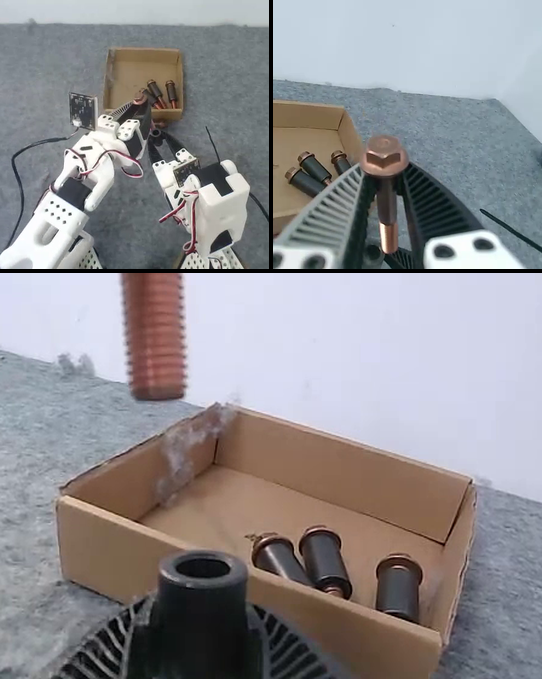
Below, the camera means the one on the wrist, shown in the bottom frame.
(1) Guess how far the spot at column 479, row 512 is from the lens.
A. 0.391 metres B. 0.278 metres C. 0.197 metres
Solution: A. 0.391 metres
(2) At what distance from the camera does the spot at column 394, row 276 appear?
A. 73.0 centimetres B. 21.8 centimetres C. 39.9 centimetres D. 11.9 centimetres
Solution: C. 39.9 centimetres
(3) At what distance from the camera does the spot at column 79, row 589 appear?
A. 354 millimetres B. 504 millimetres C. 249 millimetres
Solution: C. 249 millimetres
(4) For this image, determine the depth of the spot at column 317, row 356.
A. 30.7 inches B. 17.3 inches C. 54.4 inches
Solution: B. 17.3 inches
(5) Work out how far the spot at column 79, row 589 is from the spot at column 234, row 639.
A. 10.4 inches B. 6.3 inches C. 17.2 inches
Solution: B. 6.3 inches
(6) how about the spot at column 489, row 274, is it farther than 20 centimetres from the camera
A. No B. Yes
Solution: B. Yes
